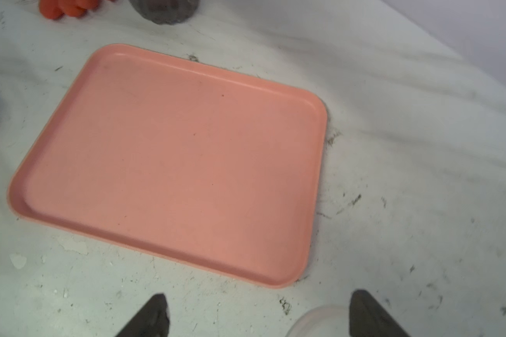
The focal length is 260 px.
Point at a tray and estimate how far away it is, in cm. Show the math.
Location: (170, 164)
Edge pixels: (48, 122), (315, 196)
Size in pixels = √((315 - 48)² + (196 - 122)²) = 277 px
Actual size ≈ 31.0 cm
Distance from the camera = focal length × actual size / size in pixels = 260 × 31.0 / 277 = 29.1 cm
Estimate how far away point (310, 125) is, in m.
0.327
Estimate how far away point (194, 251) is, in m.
0.260
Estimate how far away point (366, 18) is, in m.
0.419
